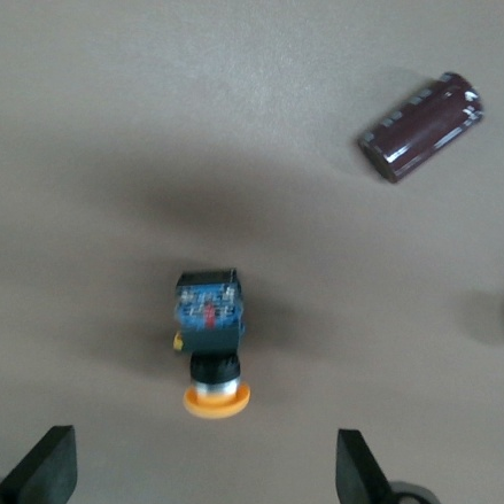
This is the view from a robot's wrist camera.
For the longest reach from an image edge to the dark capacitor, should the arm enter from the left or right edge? left
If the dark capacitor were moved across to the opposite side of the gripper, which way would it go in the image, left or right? left
